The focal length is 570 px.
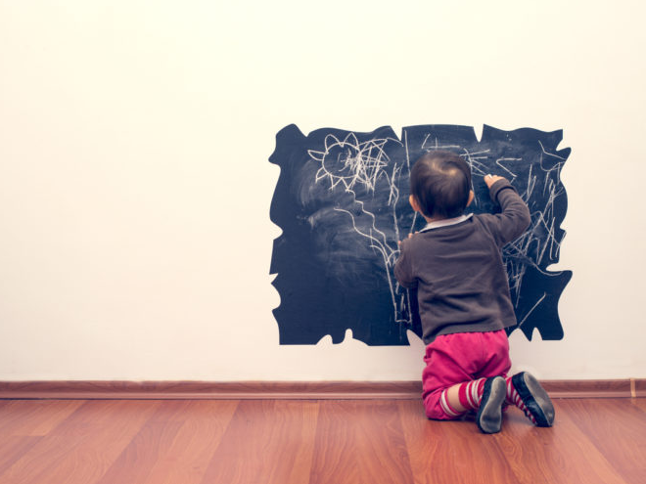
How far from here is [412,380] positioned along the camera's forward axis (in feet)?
5.85

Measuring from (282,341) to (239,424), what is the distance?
0.29 metres

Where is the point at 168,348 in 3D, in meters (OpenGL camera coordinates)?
(-0.49, -0.34, -1.82)

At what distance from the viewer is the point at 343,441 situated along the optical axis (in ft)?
4.97

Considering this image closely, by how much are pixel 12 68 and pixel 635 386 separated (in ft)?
7.07

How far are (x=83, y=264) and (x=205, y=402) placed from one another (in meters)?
0.58

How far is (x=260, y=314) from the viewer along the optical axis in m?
1.79

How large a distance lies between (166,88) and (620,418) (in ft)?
5.35

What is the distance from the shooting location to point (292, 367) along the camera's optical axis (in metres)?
1.80

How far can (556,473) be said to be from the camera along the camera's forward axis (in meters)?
1.32

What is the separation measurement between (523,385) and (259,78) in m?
1.15

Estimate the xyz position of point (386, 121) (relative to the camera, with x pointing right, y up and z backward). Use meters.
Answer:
(0.19, 0.36, -1.72)

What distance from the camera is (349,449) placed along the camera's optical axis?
1469mm

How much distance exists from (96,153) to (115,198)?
0.15 m

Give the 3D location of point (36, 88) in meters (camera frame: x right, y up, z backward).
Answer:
(-0.88, 0.47, -1.75)

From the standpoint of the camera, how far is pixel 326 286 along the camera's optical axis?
1780 millimetres

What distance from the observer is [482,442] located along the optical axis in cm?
148

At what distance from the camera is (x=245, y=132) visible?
1.74m
